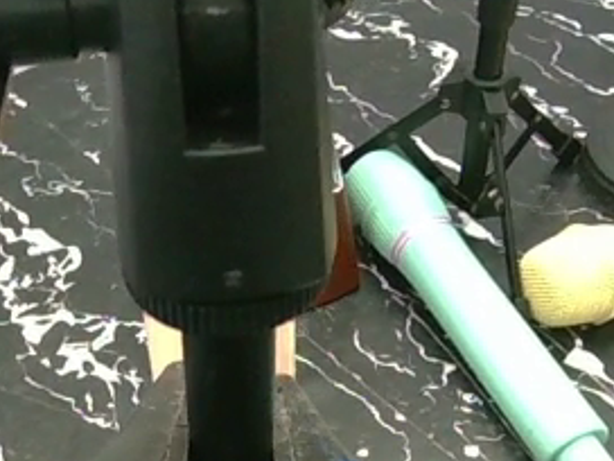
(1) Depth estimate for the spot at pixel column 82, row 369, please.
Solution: 43.8cm or so.
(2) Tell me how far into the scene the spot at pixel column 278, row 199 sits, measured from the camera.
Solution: Estimated at 7.1cm.
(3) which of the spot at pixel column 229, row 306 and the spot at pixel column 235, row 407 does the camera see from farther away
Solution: I'd go with the spot at pixel column 235, row 407.
